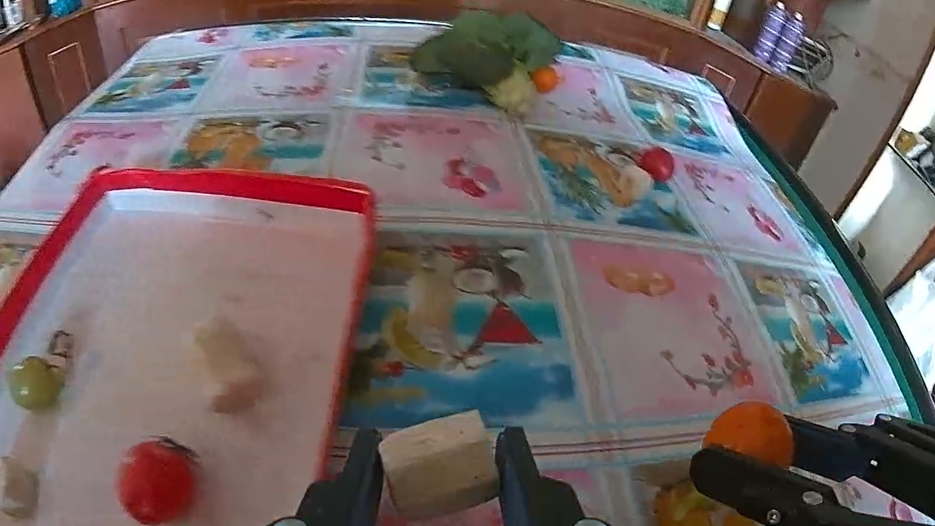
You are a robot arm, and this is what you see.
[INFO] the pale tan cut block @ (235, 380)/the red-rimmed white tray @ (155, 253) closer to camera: The pale tan cut block.
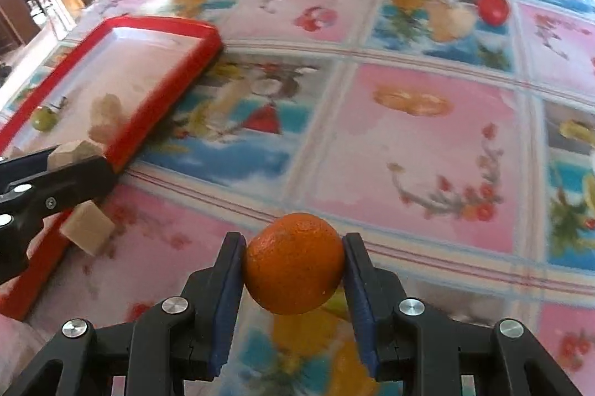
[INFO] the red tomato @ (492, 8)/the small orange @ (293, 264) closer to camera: The small orange.
